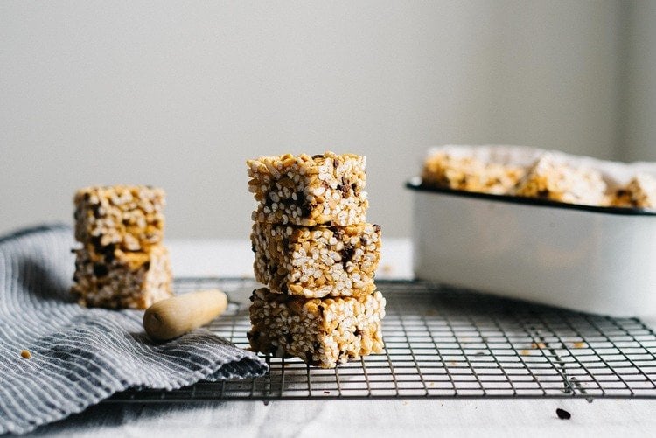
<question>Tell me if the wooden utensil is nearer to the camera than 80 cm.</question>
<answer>yes</answer>
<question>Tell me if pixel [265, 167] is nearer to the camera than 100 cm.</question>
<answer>yes</answer>
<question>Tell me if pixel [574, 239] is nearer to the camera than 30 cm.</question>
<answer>no</answer>
